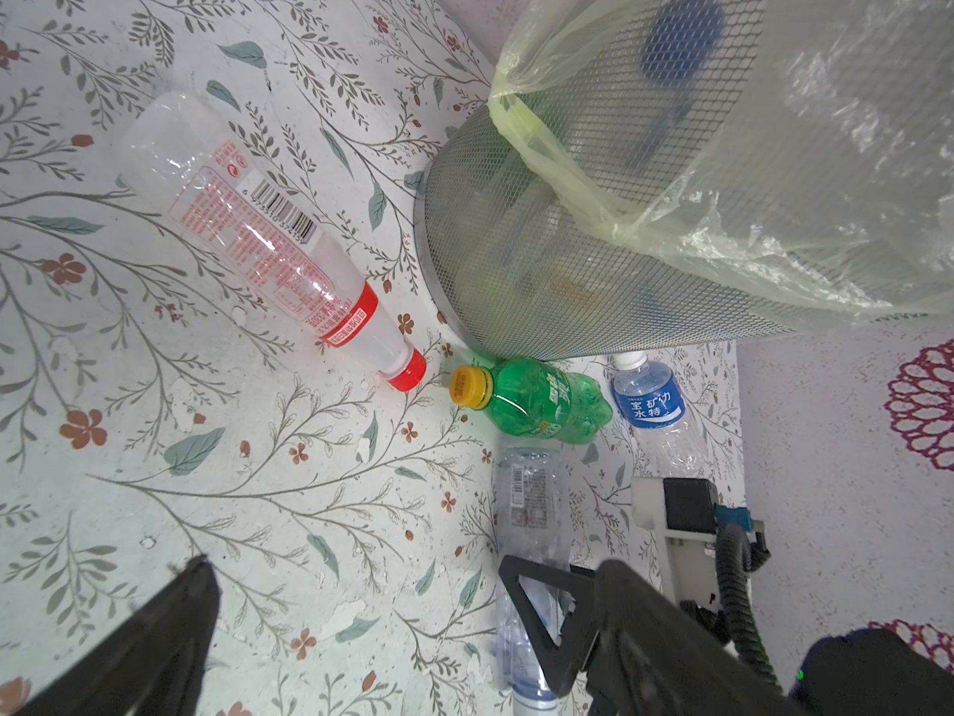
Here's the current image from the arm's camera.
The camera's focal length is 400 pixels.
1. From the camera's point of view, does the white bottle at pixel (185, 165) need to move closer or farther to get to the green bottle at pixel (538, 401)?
Farther.
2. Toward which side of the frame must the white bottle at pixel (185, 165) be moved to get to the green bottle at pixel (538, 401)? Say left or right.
Right.
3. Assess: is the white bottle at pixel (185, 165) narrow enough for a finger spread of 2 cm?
No.
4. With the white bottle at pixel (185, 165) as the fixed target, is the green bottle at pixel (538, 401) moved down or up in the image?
Up.
